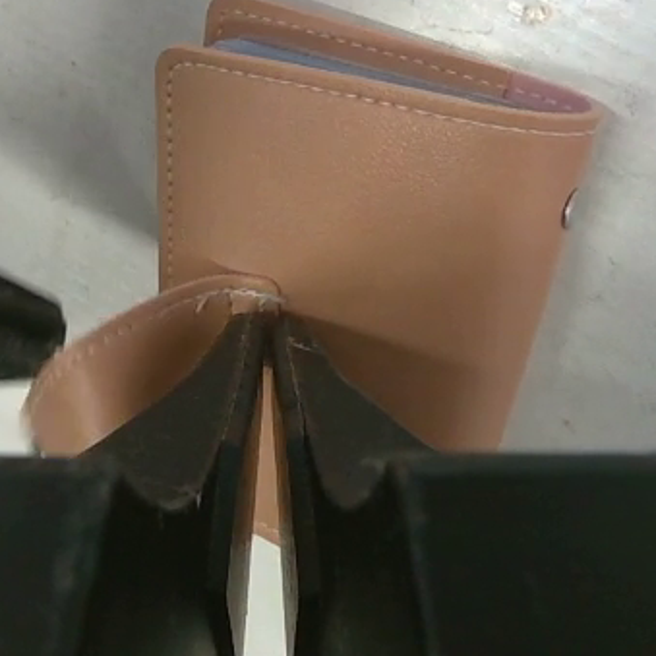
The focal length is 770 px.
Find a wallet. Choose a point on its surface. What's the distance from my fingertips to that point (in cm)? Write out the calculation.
Where the fingertips would meet: at (267, 335), depth ≈ 14.9 cm
Wallet: at (366, 178), depth ≈ 12.6 cm
Ahead = object depth - fingertip depth = 12.6 - 14.9 = -2.3 cm
Right of the fingertips ≈ 1.7 cm
Down from the fingertips ≈ -2.9 cm
Total distance = √(ahead² + right² + down²) = √((-2.3)² + 1.7² + (-2.9)²) = 4.1 cm
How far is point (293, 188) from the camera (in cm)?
13.4
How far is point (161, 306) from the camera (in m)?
0.138
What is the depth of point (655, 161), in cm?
12.3
